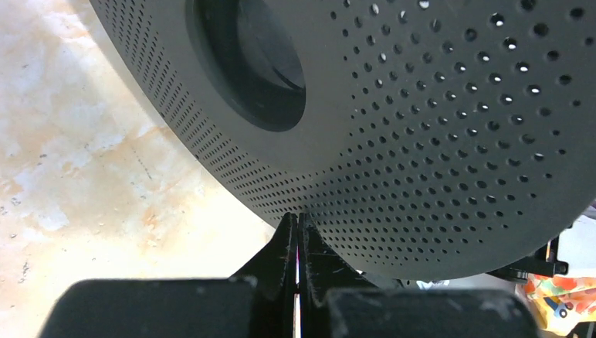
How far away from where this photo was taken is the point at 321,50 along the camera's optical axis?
9.3cm

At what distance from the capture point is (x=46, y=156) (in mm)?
191

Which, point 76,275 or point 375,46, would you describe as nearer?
point 375,46

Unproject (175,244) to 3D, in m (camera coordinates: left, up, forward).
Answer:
(0.089, -0.055, 0.242)

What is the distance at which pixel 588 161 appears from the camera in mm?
67

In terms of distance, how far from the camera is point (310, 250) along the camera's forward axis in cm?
9.5

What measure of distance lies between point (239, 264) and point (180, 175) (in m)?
0.091

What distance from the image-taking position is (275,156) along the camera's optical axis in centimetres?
13.8

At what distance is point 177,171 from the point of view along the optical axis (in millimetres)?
241

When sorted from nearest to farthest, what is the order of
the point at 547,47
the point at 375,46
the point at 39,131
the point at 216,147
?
1. the point at 547,47
2. the point at 375,46
3. the point at 216,147
4. the point at 39,131

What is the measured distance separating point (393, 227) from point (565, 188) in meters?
0.053

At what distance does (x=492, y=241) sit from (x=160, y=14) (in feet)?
0.463

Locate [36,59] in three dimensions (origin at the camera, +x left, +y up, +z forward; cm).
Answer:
(14.6, 6.1, 18.6)

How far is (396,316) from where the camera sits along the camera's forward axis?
0.100 ft

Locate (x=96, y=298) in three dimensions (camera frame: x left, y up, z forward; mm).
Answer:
(19, -12, 32)

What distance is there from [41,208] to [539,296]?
0.819 metres

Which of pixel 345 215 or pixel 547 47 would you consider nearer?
pixel 547 47

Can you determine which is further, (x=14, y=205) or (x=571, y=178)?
(x=14, y=205)

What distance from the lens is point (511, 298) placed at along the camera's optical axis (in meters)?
0.032

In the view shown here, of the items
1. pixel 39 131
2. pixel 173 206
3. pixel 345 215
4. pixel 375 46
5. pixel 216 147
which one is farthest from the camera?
pixel 173 206

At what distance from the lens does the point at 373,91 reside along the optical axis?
0.090 metres

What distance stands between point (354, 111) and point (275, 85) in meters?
0.050

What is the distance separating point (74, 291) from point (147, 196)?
212 millimetres
